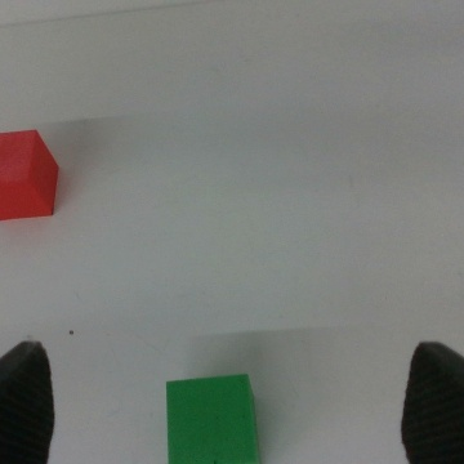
| forward gripper travel left to the small matte green cube near column 212, row 414 | 18 cm |
| the small matte red cube near column 13, row 166 L/R of the gripper | left |
| the small matte green cube near column 212, row 414 offset above or below gripper aim (wrist camera) | down 15 cm |
| forward reach from the fingertips to the small matte red cube near column 13, row 166 | 34 cm |
